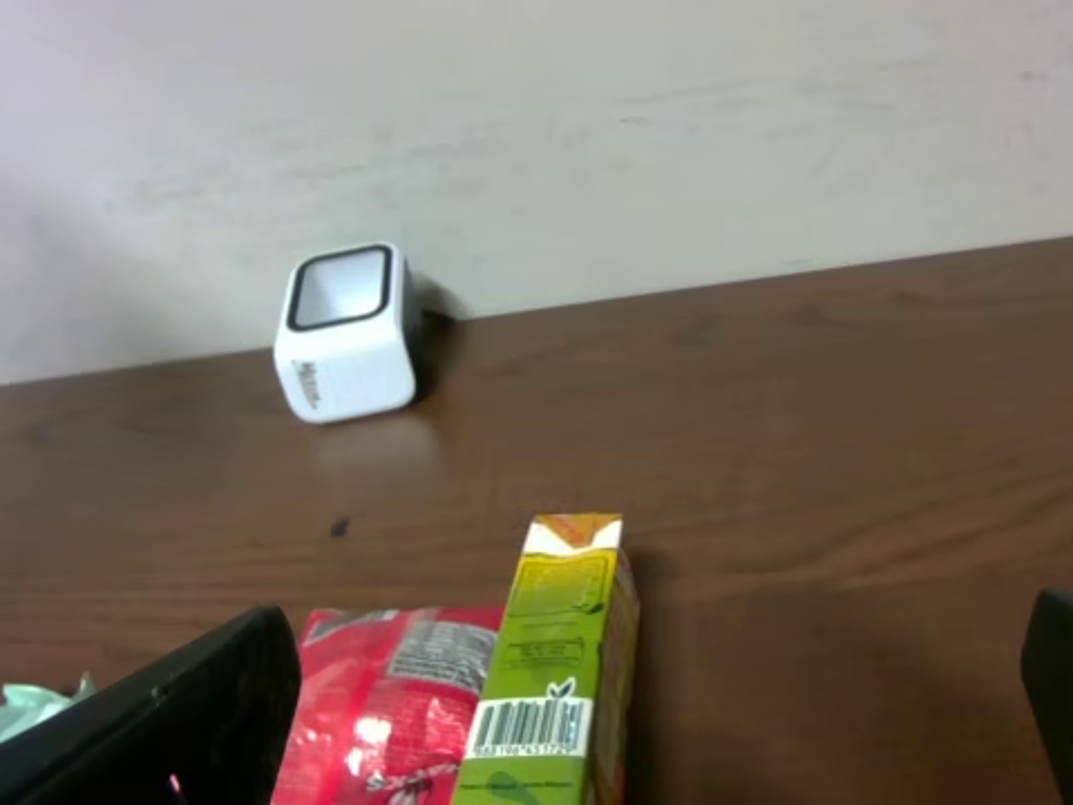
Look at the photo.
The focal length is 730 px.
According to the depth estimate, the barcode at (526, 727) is 215 mm from the camera.
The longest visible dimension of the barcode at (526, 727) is 35 mm.
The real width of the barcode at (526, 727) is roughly 16 mm.
